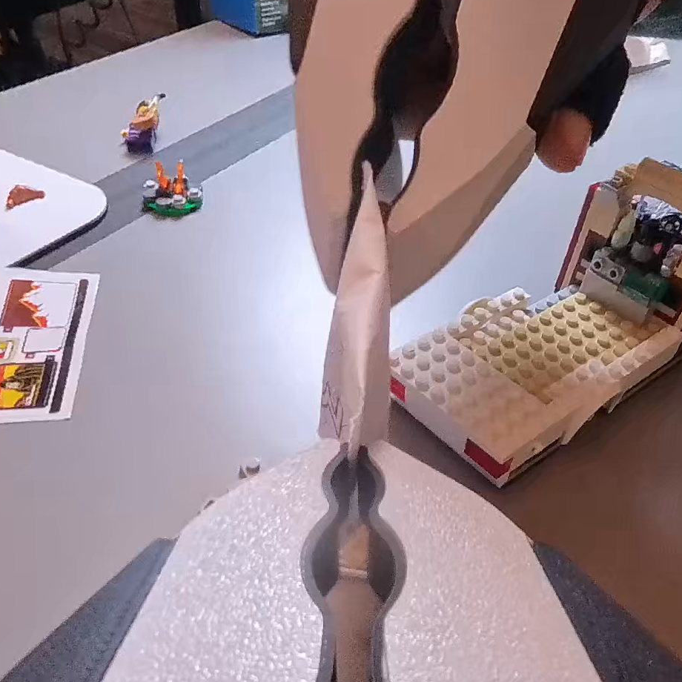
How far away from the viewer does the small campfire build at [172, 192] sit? Around 36.4 cm.
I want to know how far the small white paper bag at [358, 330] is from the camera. I'd say 13.6 cm.
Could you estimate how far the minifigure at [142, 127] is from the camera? Approximately 41.1 cm.
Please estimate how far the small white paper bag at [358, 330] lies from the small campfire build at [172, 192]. Approximately 25.8 cm.
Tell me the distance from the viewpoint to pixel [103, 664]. Close to 6.7 cm.
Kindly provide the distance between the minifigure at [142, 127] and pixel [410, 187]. About 29.6 cm apart.
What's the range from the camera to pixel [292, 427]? About 23.3 cm from the camera.
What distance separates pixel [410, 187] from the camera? That's 16.4 cm.
